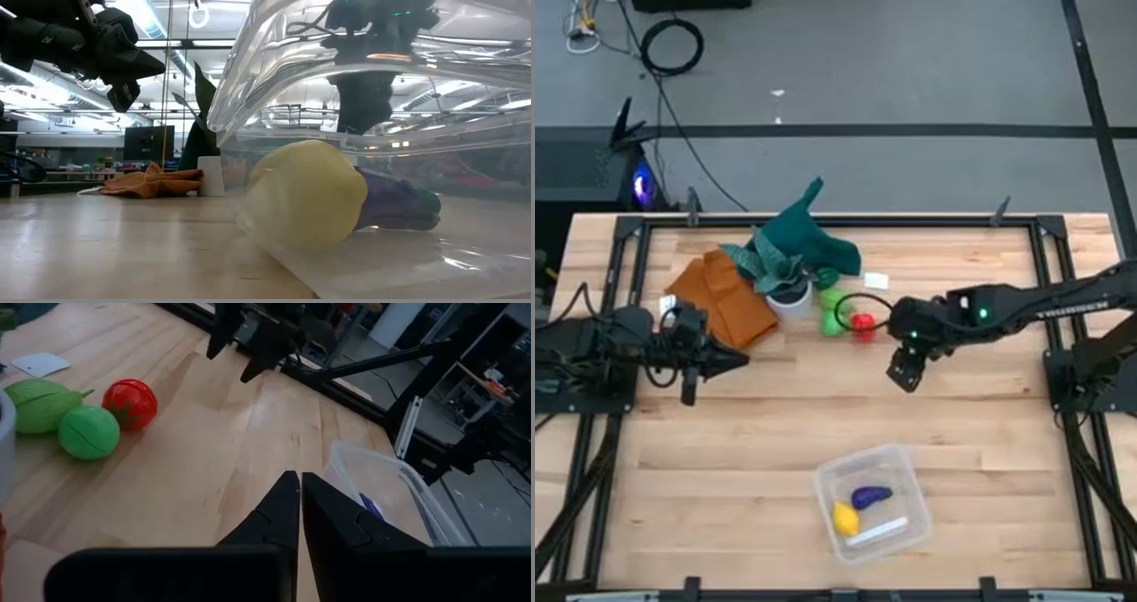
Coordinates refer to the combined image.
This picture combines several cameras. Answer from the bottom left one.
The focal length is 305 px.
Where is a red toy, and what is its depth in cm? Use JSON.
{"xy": [130, 403], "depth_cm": 30.9}
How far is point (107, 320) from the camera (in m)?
0.49
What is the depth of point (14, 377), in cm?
31.4
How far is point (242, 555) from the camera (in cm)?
3.5
